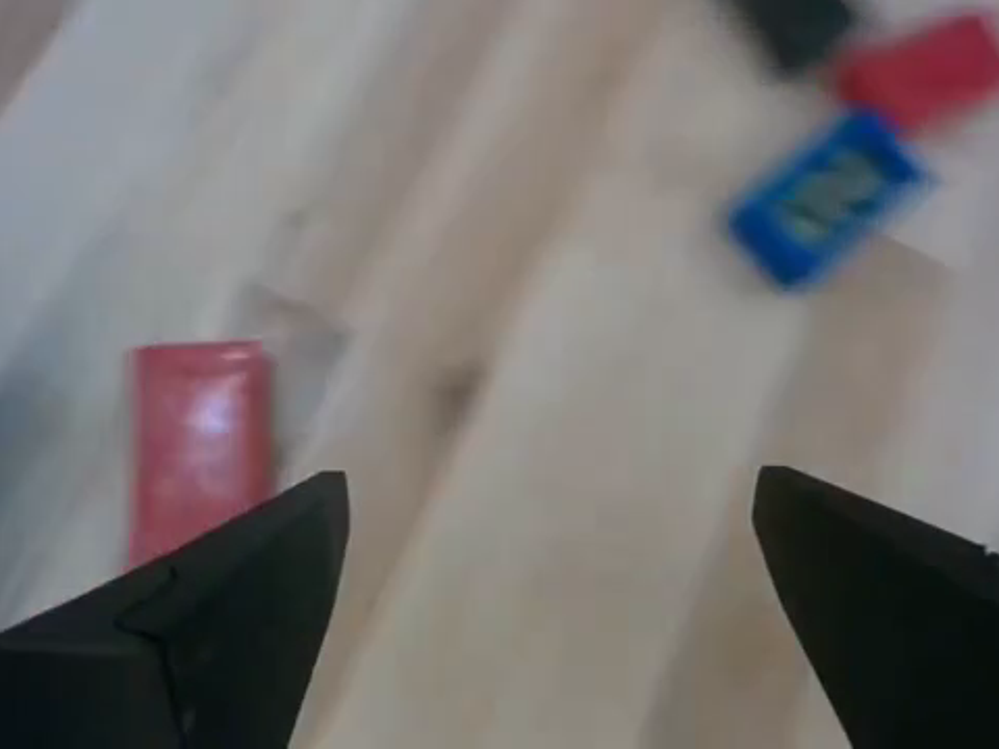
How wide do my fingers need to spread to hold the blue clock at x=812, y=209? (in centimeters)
about 3.6 cm
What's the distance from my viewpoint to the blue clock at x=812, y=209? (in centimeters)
about 22.9 cm
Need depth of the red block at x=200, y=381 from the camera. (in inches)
about 7.6 in
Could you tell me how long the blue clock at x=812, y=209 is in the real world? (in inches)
about 2.6 in
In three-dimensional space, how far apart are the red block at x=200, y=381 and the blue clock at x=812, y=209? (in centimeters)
about 20.5 cm
